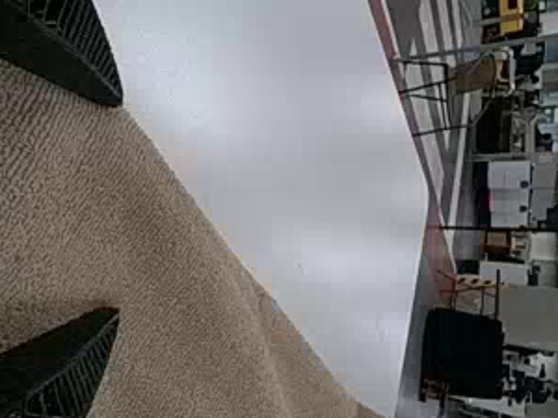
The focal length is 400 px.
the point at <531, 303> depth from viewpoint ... 216.7 in
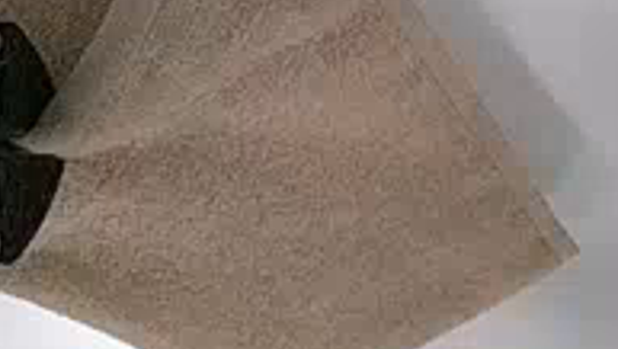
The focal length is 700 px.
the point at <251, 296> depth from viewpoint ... 11.9 in
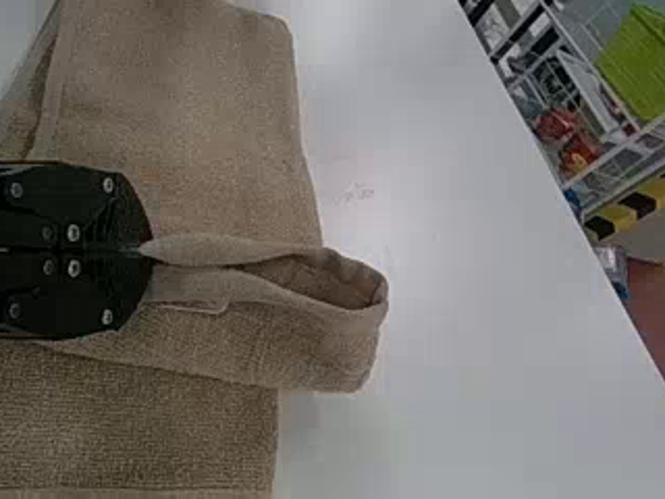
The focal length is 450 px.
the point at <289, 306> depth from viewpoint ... 9.3 in
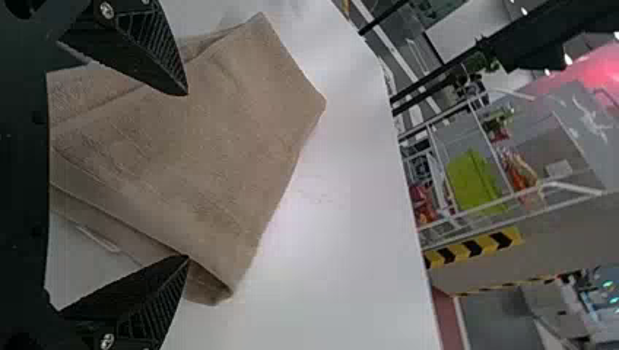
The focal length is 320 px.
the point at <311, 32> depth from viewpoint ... 29.3 in
